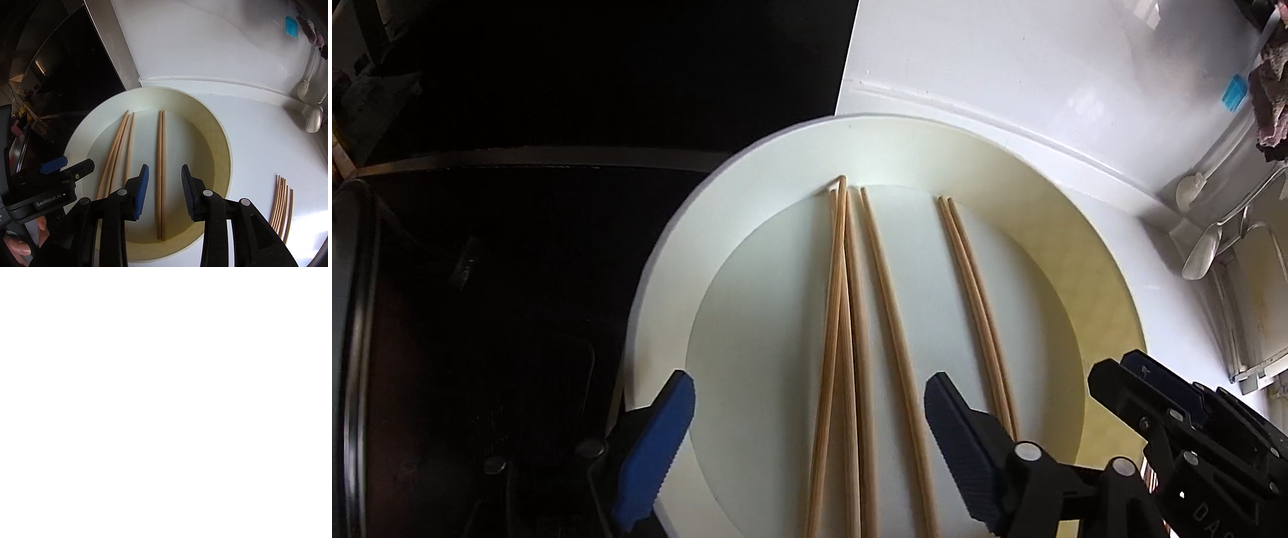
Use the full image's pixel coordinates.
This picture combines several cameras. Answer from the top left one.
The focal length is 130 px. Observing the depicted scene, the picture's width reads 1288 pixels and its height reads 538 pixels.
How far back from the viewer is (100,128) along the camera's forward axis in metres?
0.262

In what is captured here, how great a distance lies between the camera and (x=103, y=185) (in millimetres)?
199

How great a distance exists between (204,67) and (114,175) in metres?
0.302

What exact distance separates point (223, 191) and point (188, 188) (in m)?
0.068

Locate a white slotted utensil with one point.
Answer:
(303, 87)

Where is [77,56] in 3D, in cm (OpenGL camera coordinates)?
(-19.0, 18.1, -17.8)

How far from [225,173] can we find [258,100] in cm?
26.8

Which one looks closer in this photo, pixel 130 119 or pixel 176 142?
pixel 176 142

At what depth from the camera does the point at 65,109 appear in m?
0.379

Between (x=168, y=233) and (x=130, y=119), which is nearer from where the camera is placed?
(x=168, y=233)

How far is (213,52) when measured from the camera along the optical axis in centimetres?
21.2

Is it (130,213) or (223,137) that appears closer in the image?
(130,213)

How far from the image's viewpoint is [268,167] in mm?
183

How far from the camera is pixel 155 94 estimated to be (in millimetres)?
235

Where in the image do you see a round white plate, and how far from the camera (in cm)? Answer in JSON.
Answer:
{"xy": [81, 133], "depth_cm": 22.8}

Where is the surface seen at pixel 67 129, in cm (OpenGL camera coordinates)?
(-36.1, 3.9, -36.5)

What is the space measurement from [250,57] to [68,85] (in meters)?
0.479

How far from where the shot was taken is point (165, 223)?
0.156 metres

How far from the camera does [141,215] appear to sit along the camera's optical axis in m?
0.169
